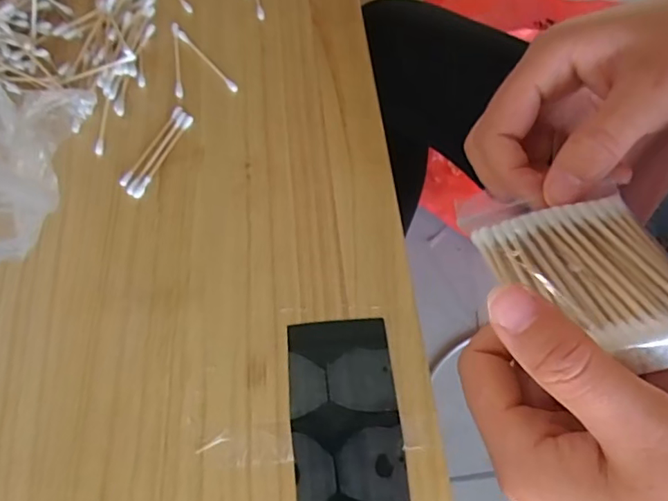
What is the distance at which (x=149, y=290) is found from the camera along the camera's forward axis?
1.085 ft

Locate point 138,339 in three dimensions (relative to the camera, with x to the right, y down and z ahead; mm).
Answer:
(-117, 53, 318)

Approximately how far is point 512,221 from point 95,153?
0.29m

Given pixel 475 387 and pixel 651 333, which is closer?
pixel 651 333

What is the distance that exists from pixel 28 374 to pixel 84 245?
83 mm

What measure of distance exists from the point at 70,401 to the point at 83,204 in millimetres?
127

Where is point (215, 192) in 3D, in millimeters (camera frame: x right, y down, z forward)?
(-80, -40, 360)

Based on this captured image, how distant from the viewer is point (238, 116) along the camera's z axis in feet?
1.27

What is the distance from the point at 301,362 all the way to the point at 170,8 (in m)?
0.31

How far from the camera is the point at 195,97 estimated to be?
392mm

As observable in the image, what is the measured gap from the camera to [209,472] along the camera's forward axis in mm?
289

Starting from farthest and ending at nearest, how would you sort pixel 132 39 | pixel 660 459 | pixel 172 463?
pixel 132 39, pixel 172 463, pixel 660 459

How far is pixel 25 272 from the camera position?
12.92 inches

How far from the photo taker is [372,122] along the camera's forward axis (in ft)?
1.27

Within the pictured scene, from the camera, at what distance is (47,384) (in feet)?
1.00

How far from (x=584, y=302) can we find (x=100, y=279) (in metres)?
0.28

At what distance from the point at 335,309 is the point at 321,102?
0.532 ft

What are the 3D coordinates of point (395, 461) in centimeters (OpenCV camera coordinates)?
(3.5, 11.8, 29.6)

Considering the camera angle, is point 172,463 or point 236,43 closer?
point 172,463

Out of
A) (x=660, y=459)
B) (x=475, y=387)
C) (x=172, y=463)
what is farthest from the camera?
(x=172, y=463)

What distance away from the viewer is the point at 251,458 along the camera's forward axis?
0.29 metres

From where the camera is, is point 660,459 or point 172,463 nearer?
point 660,459

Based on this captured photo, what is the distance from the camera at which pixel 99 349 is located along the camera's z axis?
0.32m
